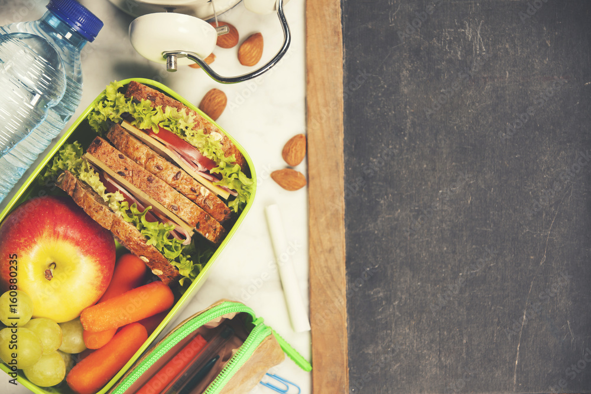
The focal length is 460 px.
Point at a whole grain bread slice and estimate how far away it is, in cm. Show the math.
Pixel: (157, 190)
Edges: (91, 143), (223, 237)
Apparent span = sqrt((223 - 91)^2 + (237 - 143)^2) = 162 px
Physical span: about 9.2 cm
Depth = focal length * physical span / apparent span = 460 * 9.2 / 162 = 26.1 cm
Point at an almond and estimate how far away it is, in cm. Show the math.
Pixel: (289, 179)
Edges: (270, 174), (305, 183)
Apparent span = sqrt((305 - 270)^2 + (183 - 174)^2) = 36 px
Physical span: about 2.4 cm
Depth = focal length * physical span / apparent span = 460 * 2.4 / 36 = 30.7 cm
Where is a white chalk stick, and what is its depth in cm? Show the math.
Pixel: (286, 270)
Edges: (270, 205), (301, 331)
Apparent span = sqrt((301 - 270)^2 + (331 - 205)^2) = 130 px
Physical span: about 8.7 cm
Depth = focal length * physical span / apparent span = 460 * 8.7 / 130 = 30.8 cm
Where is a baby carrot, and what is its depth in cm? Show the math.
Pixel: (128, 307)
Edges: (82, 324), (172, 292)
Apparent span = sqrt((172 - 82)^2 + (324 - 292)^2) = 96 px
Physical span: about 5.5 cm
Depth = focal length * physical span / apparent span = 460 * 5.5 / 96 = 26.4 cm
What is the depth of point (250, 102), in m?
0.317
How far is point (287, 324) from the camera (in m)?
0.318
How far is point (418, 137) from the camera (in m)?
0.322
